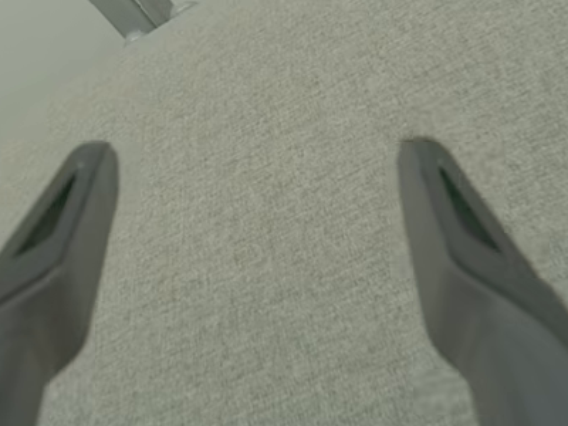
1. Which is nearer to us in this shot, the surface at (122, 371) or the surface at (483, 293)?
The surface at (483, 293)
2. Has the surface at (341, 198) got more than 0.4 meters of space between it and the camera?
Nope
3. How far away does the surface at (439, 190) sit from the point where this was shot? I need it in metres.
0.097 meters
